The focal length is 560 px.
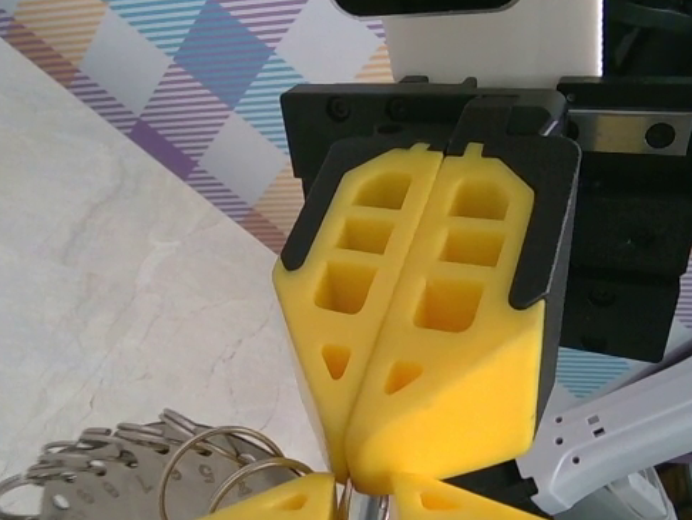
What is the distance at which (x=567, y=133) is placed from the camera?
0.424 ft

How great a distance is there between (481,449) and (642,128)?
82 mm

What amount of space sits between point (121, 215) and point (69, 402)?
0.708ft

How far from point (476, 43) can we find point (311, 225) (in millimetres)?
65

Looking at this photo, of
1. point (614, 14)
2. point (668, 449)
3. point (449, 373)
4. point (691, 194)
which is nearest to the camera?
point (449, 373)

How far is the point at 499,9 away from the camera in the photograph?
12.5 cm

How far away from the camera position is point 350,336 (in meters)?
0.094

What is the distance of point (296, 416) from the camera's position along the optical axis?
0.521m

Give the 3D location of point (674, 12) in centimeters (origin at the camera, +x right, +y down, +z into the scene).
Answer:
(10.0, -7.5, 17.1)

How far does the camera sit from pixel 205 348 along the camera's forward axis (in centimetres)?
50.7

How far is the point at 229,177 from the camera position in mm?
722

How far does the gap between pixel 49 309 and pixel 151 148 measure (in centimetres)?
34.2

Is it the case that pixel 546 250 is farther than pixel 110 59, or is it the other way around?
pixel 110 59

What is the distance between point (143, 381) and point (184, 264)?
5.96 inches

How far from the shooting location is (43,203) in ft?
1.640

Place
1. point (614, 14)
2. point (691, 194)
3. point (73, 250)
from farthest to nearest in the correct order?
point (73, 250) → point (614, 14) → point (691, 194)

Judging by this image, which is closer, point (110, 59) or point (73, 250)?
point (73, 250)

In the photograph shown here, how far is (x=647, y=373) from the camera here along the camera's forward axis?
2.381ft

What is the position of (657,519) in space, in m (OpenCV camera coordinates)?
(0.474, 0.395, 0.813)

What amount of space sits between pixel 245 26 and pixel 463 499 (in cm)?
64.0

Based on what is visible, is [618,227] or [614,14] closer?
[618,227]

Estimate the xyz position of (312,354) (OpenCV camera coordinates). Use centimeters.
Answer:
(-0.6, 1.6, 9.4)

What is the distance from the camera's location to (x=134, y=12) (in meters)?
0.648
